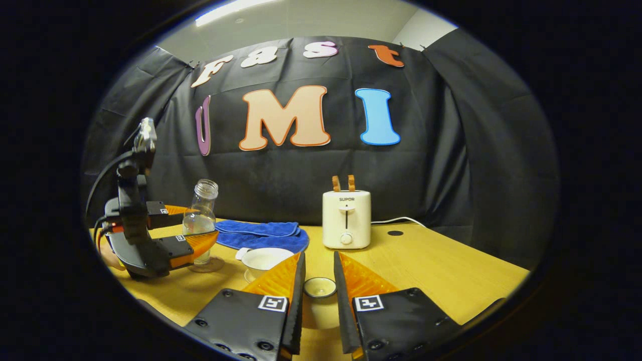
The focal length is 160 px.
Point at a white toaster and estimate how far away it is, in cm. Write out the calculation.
Location: (346, 204)
Edge pixels: (322, 219), (370, 219)
Size in the image = 370 - 322 = 48 px
True size ≈ 12.7 cm
Depth = focal length × true size / size in the image = 160 × 12.7 / 48 = 42.3 cm
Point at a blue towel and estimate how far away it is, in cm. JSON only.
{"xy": [284, 236], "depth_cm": 46.5}
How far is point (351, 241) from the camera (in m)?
0.38
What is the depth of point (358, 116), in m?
0.60
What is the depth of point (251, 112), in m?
0.59
